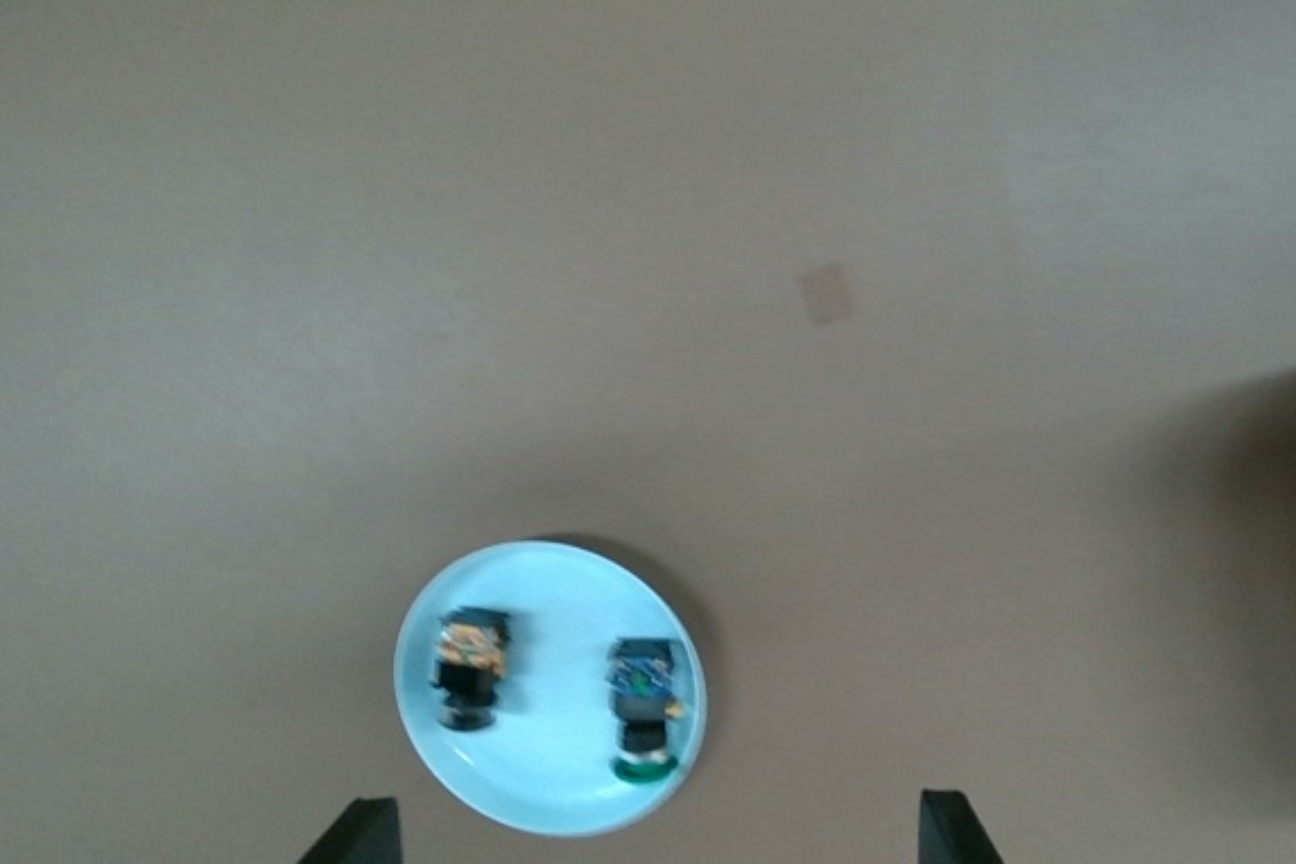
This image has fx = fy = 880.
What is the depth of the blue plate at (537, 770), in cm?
51.7
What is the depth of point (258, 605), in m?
0.545
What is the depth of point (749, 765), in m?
0.527
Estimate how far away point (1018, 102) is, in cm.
43.9
